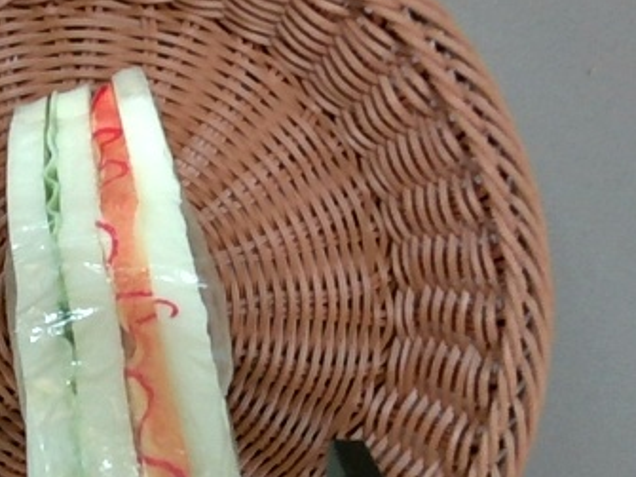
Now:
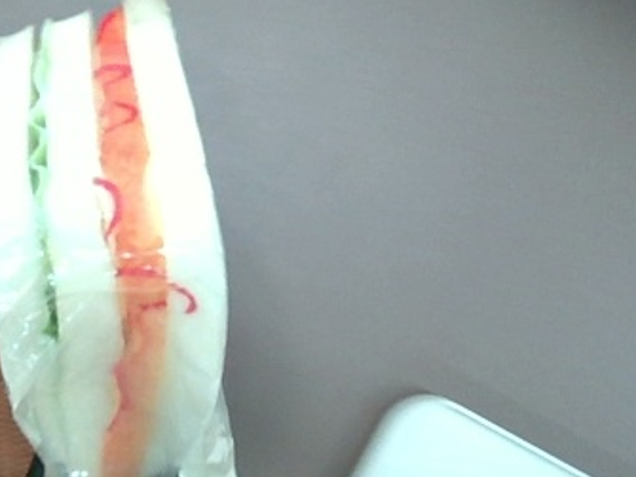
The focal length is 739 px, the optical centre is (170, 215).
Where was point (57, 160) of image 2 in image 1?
moved
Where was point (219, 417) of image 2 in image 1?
moved
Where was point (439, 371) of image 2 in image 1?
out of view
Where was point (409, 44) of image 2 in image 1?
out of view
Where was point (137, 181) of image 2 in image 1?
moved
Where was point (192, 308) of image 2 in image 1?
moved
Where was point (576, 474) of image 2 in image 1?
out of view
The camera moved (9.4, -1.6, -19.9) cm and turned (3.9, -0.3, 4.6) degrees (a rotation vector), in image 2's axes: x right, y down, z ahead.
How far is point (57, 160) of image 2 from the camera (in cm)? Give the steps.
Same point in image 1: it moved, so can't triangulate
Estimated depth ≈ 14.7 cm
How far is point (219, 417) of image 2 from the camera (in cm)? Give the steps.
Same point in image 1: it moved, so can't triangulate
Estimated depth ≈ 14.1 cm
